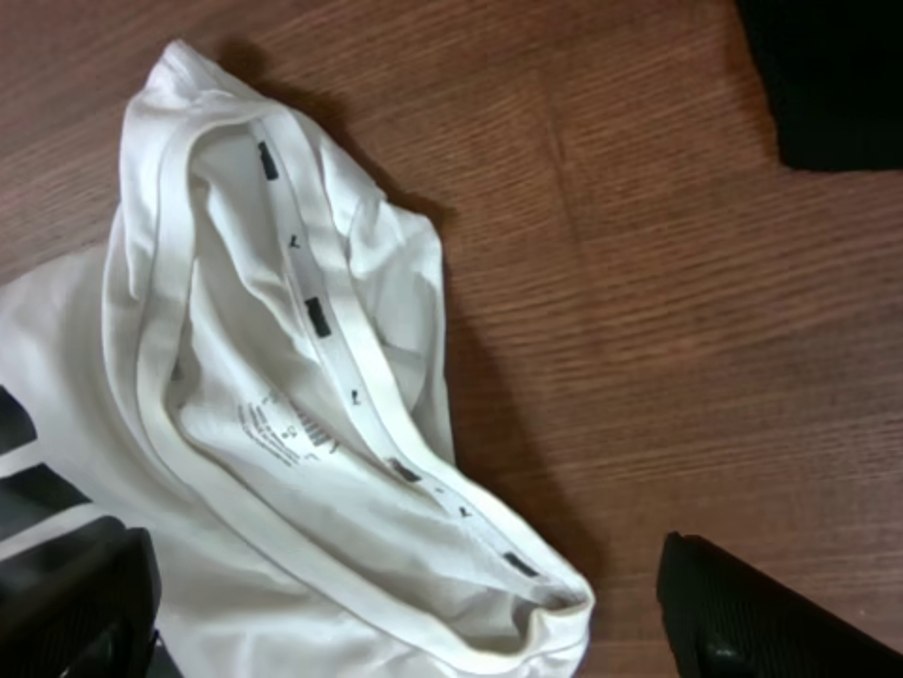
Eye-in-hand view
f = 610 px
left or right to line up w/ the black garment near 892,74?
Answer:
right
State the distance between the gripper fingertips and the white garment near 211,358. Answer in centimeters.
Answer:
12.2
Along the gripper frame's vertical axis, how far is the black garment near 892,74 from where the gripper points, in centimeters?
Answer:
up 6.8
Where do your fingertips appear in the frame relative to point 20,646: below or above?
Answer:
above
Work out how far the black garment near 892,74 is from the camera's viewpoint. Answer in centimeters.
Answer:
16.3
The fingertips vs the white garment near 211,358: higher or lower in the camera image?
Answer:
lower
